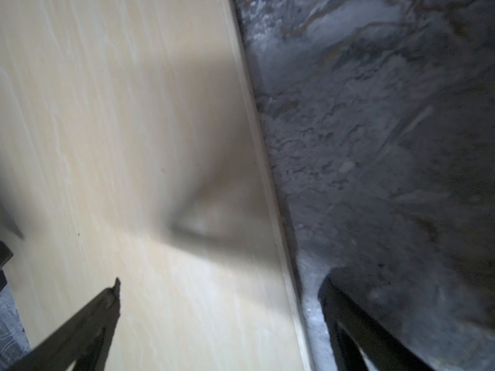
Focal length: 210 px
Shift needed to aim at the thin plywood board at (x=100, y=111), excluding any forward motion?
a: right 7 cm, up 7 cm
b: right 7 cm, down 7 cm
c: left 7 cm, up 7 cm
d: left 7 cm, down 7 cm
Answer: c: left 7 cm, up 7 cm
What forward advance puts the fingertips level with the thin plywood board?
a: 6 cm
b: 1 cm
c: 12 cm
d: 3 cm
Answer: a: 6 cm
